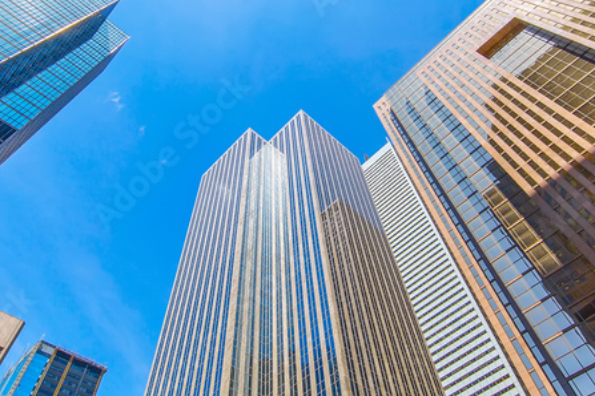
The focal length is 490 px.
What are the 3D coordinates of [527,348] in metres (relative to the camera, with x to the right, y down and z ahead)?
(18.01, 11.33, 39.76)

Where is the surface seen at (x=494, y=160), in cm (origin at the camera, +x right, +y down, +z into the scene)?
(2178, -469, 5389)

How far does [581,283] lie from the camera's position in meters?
37.9

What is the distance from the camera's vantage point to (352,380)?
78481 millimetres

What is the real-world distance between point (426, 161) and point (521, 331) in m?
32.5

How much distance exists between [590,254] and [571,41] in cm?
3497

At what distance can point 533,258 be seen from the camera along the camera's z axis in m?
42.1

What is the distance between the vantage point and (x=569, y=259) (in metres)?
39.7

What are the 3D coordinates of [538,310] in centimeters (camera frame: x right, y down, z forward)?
(1883, 833, 3940)

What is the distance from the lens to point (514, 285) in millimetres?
42257

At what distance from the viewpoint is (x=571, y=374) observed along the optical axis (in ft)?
116

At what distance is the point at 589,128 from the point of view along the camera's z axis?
47.8m

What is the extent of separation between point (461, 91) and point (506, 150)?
22516 millimetres

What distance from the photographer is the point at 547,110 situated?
54739 mm

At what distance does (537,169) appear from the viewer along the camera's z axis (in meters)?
48.0
